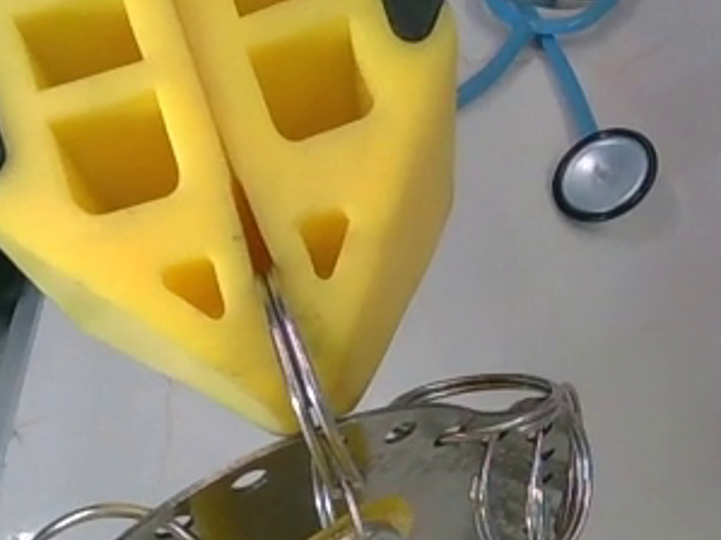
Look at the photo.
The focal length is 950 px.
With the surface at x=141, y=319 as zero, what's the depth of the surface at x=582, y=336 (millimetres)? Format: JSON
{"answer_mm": 279}

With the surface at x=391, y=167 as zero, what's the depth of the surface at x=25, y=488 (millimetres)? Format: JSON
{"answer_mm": 230}

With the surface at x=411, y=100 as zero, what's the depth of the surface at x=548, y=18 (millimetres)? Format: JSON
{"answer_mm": 379}

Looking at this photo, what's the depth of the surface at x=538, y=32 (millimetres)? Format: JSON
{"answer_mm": 468}

